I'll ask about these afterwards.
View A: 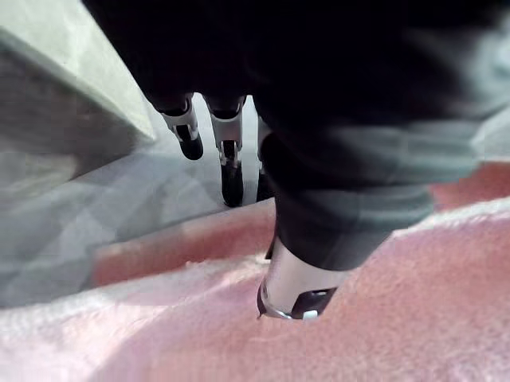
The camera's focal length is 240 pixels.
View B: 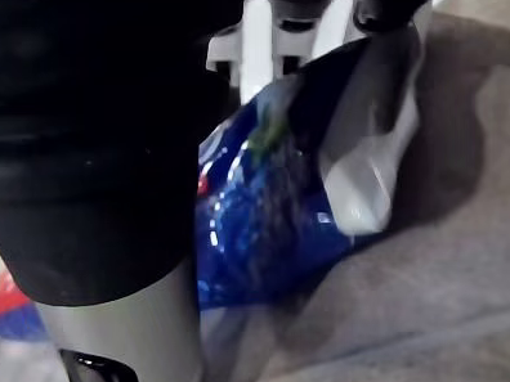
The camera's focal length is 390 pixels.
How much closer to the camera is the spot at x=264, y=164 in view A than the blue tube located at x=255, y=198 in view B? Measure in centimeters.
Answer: 4.4 cm.
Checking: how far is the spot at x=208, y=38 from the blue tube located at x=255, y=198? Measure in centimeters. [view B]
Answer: 5.3 cm.
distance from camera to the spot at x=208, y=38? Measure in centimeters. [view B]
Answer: 6.0 cm.
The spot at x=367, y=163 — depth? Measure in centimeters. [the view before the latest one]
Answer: 5.0 cm.
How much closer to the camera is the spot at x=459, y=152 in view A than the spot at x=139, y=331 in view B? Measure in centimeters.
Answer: 2.4 cm.
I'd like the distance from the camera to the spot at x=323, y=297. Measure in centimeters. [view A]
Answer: 8.2 cm.
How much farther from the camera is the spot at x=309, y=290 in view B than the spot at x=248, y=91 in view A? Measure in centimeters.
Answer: 2.8 cm.
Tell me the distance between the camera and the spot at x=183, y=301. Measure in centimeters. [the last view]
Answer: 7.9 cm.
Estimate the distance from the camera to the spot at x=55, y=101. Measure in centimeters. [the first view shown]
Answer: 9.5 cm.
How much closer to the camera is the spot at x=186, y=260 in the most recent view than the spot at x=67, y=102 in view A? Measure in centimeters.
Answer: 2.3 cm.
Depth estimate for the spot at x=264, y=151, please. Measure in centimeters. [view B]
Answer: 10.7 cm.
